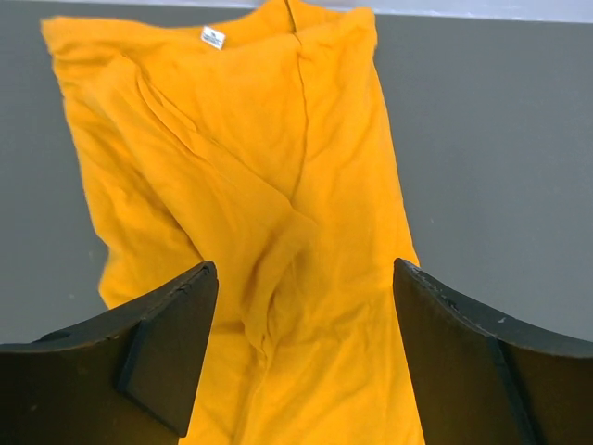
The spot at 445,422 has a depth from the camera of 9.3 centimetres.
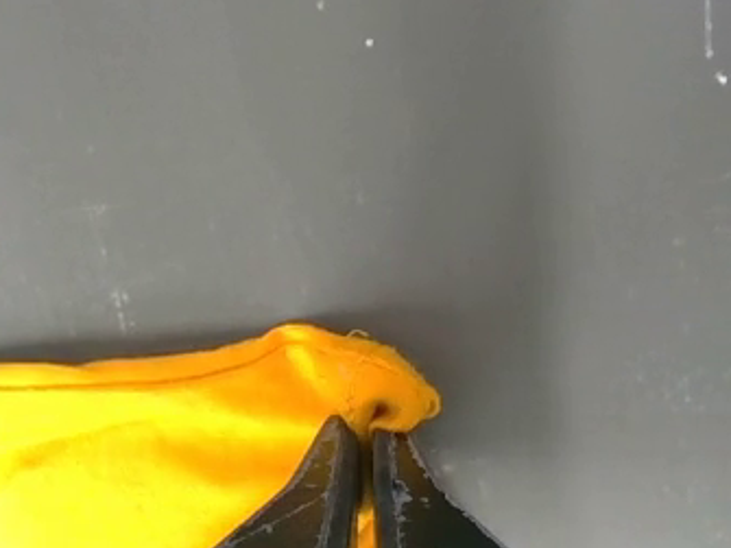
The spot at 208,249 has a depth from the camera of 14.4 centimetres.
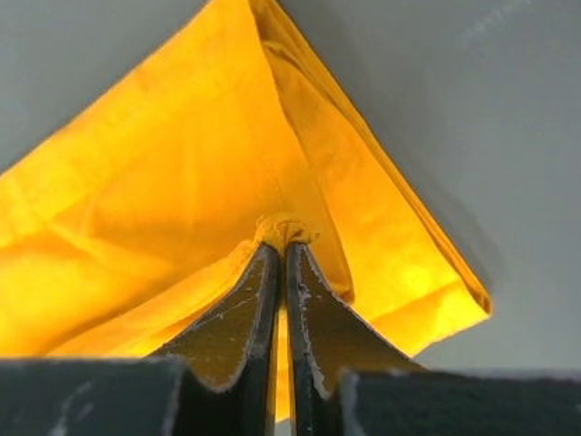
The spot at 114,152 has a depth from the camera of 22.0 centimetres.
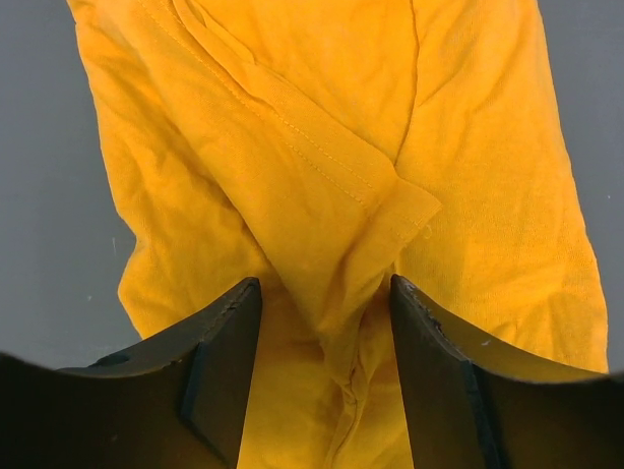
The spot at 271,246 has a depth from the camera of 14.2 centimetres.
